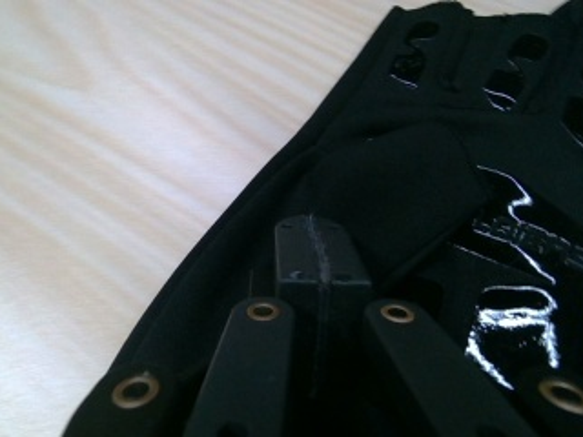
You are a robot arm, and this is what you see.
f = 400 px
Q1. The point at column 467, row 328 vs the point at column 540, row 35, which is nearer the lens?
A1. the point at column 467, row 328

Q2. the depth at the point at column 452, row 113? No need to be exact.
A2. Depth: 0.13 metres.

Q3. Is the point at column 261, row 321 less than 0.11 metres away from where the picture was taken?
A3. Yes

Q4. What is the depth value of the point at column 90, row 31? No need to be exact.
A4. Somewhere near 0.15 metres.

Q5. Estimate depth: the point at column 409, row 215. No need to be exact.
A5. About 0.10 metres.

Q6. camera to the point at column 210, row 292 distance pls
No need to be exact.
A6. Close to 0.09 metres.

